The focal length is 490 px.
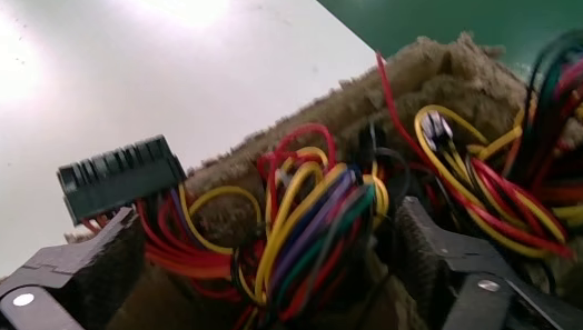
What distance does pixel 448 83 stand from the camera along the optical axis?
21.1 centimetres

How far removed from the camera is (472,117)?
0.21 meters

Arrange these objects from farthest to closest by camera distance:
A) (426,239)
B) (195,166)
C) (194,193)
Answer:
1. (195,166)
2. (194,193)
3. (426,239)

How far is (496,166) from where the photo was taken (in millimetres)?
178

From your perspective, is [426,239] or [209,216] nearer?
[426,239]

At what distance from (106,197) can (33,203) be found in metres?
0.45

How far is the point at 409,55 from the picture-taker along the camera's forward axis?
0.21 m

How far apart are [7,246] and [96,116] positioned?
0.646ft

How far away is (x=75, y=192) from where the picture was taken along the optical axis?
158 millimetres

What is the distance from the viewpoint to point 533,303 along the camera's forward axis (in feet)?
0.34

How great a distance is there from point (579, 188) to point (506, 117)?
45 mm

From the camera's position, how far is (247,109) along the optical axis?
578 millimetres

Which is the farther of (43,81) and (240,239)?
(43,81)

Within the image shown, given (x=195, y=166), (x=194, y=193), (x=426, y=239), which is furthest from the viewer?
(x=195, y=166)

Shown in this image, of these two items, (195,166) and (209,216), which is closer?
(209,216)

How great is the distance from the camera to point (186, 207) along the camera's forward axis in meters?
0.18

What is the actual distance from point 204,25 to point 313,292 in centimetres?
59.8

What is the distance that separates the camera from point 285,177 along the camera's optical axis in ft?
0.56

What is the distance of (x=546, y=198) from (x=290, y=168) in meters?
0.08

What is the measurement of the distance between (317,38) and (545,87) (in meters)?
0.50

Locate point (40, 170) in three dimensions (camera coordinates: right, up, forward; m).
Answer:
(-0.311, -0.006, 0.569)

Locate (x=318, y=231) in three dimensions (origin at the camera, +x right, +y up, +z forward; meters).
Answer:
(0.007, -0.019, 0.140)

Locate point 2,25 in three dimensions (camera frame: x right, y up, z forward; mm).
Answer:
(-482, 235, 769)
